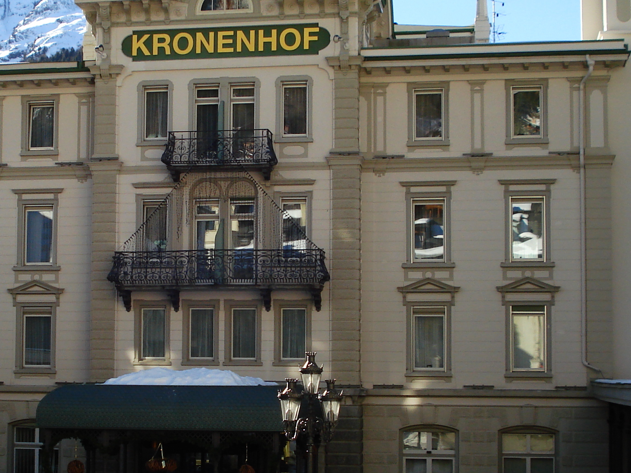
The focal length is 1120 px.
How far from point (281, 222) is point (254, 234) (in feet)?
2.79

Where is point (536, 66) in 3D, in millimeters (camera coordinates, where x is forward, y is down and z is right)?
(32951, -4820, 6230)

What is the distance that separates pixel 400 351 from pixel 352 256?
307 centimetres

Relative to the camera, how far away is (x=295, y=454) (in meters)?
27.6

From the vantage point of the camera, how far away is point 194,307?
32.6 metres

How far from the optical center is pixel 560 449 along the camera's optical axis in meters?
32.1

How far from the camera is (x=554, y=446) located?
106 feet

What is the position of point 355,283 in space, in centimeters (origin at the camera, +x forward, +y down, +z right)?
(3227, 133, 112)

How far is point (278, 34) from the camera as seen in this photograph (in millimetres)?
32785

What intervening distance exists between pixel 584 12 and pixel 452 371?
12202mm

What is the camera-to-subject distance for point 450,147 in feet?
109

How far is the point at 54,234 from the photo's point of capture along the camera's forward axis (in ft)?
110

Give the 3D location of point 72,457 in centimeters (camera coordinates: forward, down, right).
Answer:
(3293, 663, -727)

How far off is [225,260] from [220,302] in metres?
1.28

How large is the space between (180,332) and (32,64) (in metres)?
9.56

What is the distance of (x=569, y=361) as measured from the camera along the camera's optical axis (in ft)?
106

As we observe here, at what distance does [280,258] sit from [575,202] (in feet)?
27.8

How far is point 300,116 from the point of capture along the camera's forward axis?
33.0 meters
